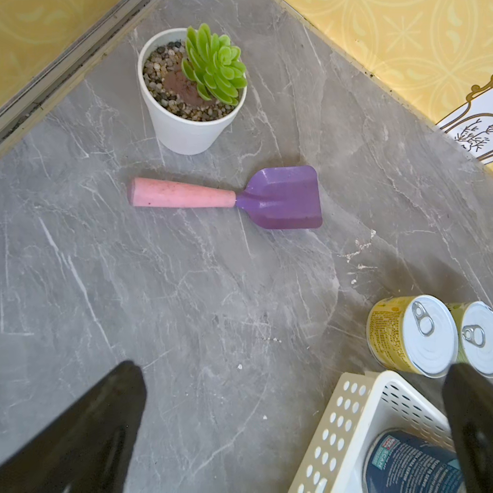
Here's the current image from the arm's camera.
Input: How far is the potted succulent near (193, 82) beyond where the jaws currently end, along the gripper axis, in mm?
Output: 229 millimeters
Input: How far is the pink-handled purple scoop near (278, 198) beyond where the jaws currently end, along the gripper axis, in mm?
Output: 261 millimeters
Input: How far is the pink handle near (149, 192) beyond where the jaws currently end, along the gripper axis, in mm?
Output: 200 millimeters
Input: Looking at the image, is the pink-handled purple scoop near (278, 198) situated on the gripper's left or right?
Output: Left
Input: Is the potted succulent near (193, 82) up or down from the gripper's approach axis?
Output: Up
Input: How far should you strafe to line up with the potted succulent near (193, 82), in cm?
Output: Left: 8.3 centimeters
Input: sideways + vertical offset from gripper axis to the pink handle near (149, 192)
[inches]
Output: Left: 5.0 inches; down: 1.4 inches
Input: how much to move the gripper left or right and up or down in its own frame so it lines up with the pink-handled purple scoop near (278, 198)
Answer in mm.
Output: Left: 11 millimeters; down: 73 millimeters
